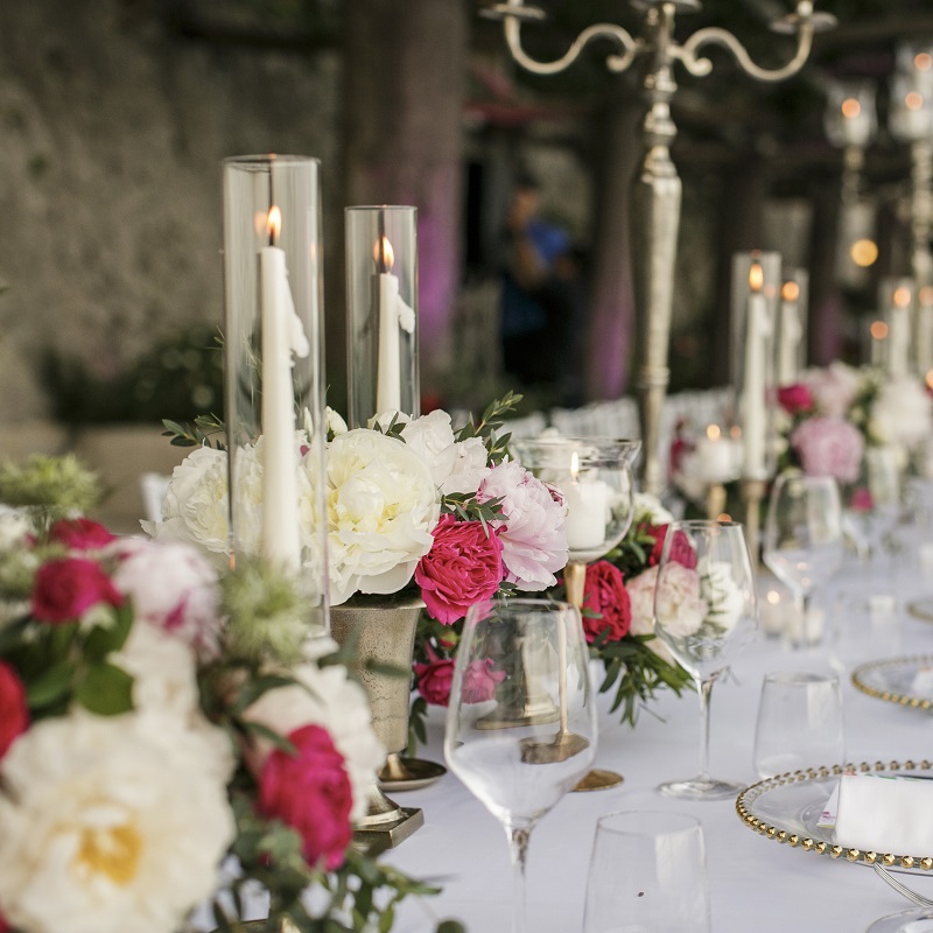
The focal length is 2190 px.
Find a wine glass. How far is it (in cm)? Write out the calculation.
Pixel: (706, 621)
Opposite edges: (701, 798), (706, 523)
Span in pixels = √((706 - 701)² + (798 - 523)²) = 275 px
True span ≈ 23.9 cm
Depth = focal length × true span / span in pixels = 2190 × 23.9 / 275 = 190.3 cm
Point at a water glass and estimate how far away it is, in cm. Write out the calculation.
Pixel: (798, 723)
Opposite edges: (780, 773), (815, 673)
Span in pixels = √((815 - 780)² + (773 - 673)²) = 106 px
True span ≈ 9.4 cm
Depth = focal length × true span / span in pixels = 2190 × 9.4 / 106 = 194.2 cm
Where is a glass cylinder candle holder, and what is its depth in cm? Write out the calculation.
Pixel: (275, 369)
Opposite edges: (268, 155), (314, 624)
Span in pixels = √((314 - 268)² + (624 - 155)²) = 471 px
True span ≈ 33.0 cm
Depth = focal length × true span / span in pixels = 2190 × 33.0 / 471 = 153.4 cm
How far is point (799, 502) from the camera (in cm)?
245.2
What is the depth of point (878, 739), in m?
2.096
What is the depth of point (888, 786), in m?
1.747
